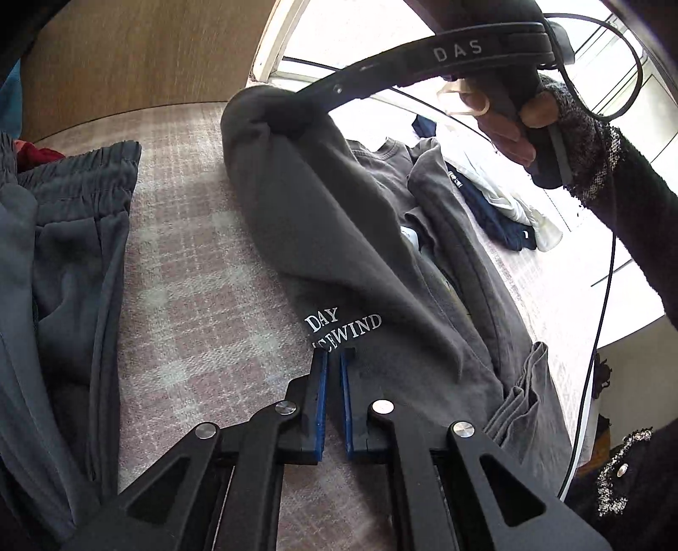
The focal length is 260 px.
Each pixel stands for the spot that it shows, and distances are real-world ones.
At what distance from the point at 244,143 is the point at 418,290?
5.49 inches

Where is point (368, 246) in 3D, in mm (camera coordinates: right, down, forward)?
(17, -21, 133)

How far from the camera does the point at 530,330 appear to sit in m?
0.289

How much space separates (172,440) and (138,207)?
0.481ft

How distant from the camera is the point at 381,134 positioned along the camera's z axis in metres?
0.336

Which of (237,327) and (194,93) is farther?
(194,93)

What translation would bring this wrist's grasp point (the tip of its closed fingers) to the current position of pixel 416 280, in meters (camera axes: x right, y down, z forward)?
(0.050, -0.039, 0.026)

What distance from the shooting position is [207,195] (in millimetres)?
164

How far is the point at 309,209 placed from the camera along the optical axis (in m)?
0.129

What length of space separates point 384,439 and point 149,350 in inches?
4.65

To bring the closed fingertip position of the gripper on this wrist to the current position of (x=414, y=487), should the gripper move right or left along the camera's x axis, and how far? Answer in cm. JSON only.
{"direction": "right", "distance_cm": 1.9}

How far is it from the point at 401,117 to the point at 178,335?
520mm

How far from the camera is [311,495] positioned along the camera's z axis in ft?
0.355

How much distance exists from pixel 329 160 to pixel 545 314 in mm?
437

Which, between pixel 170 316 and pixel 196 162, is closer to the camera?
pixel 170 316

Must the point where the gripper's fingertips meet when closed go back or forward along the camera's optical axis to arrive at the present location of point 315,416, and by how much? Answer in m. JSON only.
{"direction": "back", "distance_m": 0.054}

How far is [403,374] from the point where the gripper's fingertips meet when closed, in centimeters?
3.8

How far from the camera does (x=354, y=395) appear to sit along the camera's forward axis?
0.288 feet

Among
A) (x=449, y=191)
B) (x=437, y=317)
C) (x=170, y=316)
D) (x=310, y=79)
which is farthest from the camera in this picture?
(x=310, y=79)

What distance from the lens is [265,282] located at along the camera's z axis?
156 millimetres

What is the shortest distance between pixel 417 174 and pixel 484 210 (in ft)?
0.639

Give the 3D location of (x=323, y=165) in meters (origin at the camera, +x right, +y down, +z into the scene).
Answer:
(-0.008, -0.076, 0.151)

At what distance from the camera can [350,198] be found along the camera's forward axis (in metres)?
0.156

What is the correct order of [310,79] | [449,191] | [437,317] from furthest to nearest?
[310,79], [449,191], [437,317]

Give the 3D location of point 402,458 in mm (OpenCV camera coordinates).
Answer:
(17, 44, 55)

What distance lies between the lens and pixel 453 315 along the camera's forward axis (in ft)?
0.540

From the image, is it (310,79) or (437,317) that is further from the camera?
(310,79)
